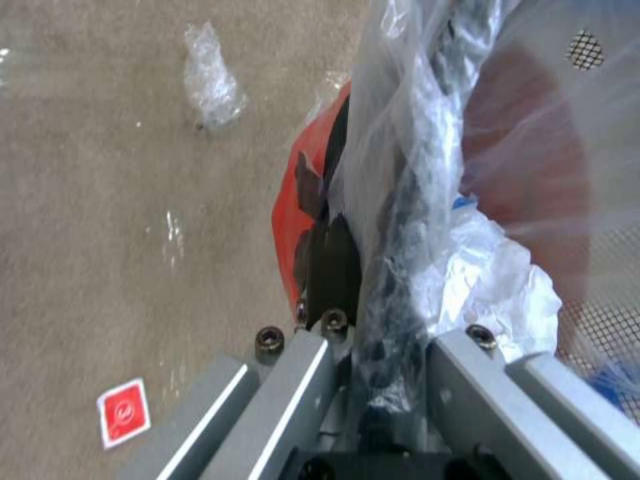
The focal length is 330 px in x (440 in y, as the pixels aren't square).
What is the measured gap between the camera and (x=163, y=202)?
446mm

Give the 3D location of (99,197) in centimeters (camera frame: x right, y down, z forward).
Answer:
(-28.4, -4.2, 41.8)

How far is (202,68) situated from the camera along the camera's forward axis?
1.427 ft

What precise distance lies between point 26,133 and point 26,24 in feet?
0.36

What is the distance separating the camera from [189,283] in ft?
1.47

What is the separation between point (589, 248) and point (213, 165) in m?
0.43

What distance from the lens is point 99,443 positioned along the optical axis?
38.7 centimetres

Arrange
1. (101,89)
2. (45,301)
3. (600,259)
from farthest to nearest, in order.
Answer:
(101,89), (45,301), (600,259)

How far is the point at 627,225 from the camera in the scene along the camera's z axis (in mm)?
188

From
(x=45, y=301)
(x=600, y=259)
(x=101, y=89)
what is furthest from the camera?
(x=101, y=89)

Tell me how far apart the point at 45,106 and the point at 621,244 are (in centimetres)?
58.4

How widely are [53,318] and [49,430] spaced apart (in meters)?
0.10

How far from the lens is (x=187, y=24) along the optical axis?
1.626 ft

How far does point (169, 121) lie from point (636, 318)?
1.669 feet

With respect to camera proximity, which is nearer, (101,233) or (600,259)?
(600,259)

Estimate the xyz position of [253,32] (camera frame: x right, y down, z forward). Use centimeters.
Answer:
(-10.9, -25.8, 53.6)

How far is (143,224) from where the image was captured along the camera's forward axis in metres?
0.43

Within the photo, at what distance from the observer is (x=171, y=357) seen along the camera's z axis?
428 mm

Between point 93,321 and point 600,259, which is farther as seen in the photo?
point 93,321

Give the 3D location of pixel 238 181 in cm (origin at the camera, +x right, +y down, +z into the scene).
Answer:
(-12.1, -6.6, 49.0)

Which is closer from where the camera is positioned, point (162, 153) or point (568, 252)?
point (568, 252)

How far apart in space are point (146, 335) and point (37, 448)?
137 mm

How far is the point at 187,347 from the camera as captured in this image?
438mm
